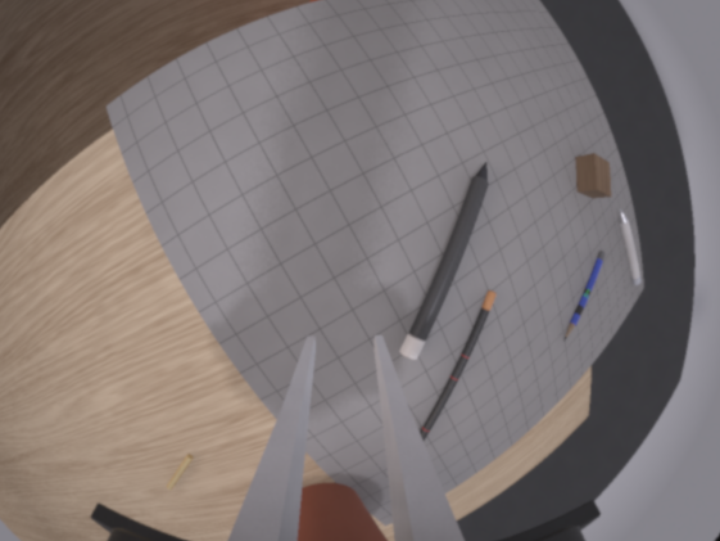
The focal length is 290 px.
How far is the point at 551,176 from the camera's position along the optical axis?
0.22 metres

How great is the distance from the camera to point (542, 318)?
230 millimetres

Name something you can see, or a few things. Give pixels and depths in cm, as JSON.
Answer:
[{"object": "marker", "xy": [447, 265], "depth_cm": 18.5}, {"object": "pencil", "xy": [585, 293], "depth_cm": 23.8}, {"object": "pen", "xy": [460, 364], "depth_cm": 20.5}, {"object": "block", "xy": [593, 176], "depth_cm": 20.4}, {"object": "cup", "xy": [338, 528], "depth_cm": 14.3}]

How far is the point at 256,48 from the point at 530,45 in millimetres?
266

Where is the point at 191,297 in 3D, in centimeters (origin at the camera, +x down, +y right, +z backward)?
(1.8, -10.4, -16.0)

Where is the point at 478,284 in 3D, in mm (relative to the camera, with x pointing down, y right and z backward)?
(11, 88, -206)

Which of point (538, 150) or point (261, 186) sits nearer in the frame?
point (261, 186)

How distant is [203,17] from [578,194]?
64.2cm

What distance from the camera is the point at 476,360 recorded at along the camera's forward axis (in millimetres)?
216

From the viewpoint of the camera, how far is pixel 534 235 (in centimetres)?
21.6

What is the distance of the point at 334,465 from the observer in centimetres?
19.8

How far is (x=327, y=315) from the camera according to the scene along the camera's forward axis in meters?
0.18

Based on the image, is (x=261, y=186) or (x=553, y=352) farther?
(x=553, y=352)

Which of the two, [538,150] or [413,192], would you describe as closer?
[413,192]

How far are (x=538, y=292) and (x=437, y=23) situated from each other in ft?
0.80

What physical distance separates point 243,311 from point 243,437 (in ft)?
0.33

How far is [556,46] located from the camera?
21.0 centimetres

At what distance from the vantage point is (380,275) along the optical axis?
187 millimetres
